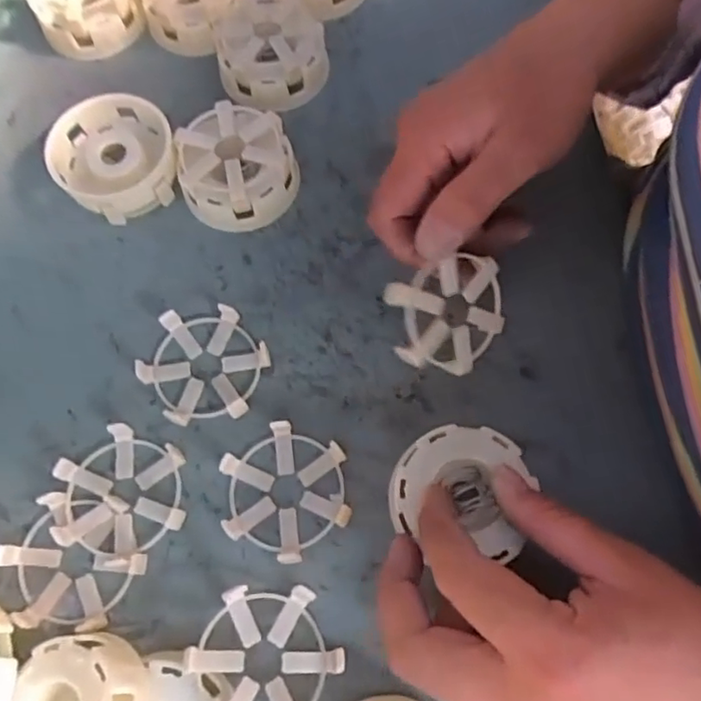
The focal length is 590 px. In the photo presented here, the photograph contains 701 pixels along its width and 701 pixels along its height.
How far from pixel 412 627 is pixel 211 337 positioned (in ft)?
0.578

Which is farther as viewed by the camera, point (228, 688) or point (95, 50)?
point (95, 50)

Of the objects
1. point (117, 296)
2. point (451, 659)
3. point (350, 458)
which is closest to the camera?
point (451, 659)

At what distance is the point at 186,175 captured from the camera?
0.318m

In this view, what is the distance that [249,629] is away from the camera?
254mm

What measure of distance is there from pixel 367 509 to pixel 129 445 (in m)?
0.123

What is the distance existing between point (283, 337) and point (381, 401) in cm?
6.2

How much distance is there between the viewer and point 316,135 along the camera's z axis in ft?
1.162

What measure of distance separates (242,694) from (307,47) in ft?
1.124

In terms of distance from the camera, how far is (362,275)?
1.068 ft

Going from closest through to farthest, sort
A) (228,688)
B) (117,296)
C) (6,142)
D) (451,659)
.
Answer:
(451,659)
(228,688)
(117,296)
(6,142)

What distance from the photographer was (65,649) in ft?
0.786

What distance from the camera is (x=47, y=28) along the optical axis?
0.376m

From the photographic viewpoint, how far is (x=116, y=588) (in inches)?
10.72

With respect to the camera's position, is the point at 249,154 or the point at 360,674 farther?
the point at 249,154

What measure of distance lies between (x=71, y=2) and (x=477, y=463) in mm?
374

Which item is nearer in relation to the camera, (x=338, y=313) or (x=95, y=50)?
(x=338, y=313)

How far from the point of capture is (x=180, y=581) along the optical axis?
0.900ft

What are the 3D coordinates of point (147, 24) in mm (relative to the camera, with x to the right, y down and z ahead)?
(-132, -212, 387)

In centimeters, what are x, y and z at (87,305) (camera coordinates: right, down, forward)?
(-14.4, -2.5, 32.4)

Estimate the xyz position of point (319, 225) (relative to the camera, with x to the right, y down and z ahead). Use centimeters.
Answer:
(-1.7, -7.1, 33.6)

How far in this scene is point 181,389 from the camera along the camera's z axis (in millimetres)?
306

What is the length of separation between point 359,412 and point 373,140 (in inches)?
6.45
